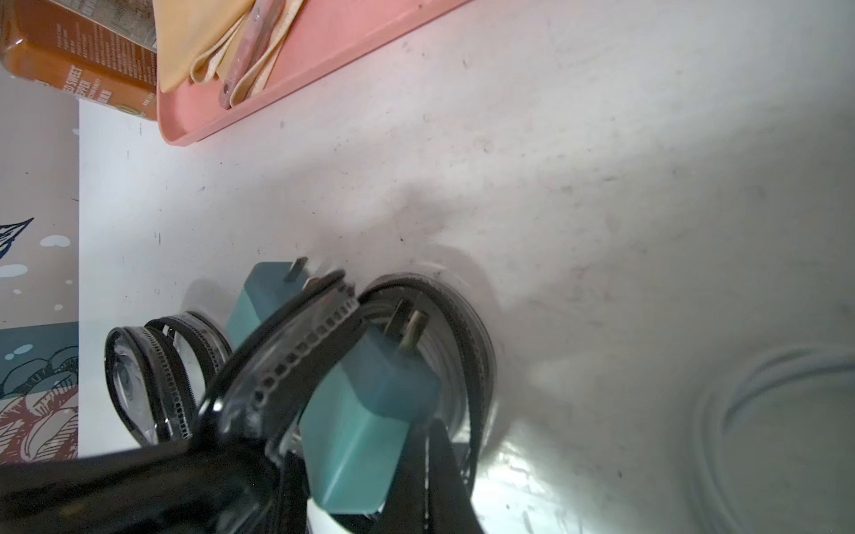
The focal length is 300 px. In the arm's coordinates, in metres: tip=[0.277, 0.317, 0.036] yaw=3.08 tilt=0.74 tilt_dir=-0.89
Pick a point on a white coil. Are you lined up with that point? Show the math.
White coil: at (778, 430)
Going straight down, the gripper lands at: (459, 407)
Error right in the image: about 0.085 m
Error up in the image: about 0.012 m (measured parallel to the ground, though from here the point appears below the landing spot)
Image right, in the arm's axes = (cos(yaw), sin(yaw)) = (cos(3.08), sin(3.08)) = (-0.998, 0.062)
Image up, in the arm's axes = (-sin(yaw), cos(yaw)) = (-0.062, -0.998)
Move = error right * image right + error up * image up = 0.085 * (-0.998, 0.062) + 0.012 * (-0.062, -0.998) = (-0.086, -0.007) m
Goal = tip + move = (0.277, 0.317) + (-0.086, -0.007) = (0.191, 0.310) m
Length of the move = sqrt((-0.086)^2 + (-0.007)^2) = 0.086 m
Lined up (within 0.02 m)? 0.086 >= 0.02, so no
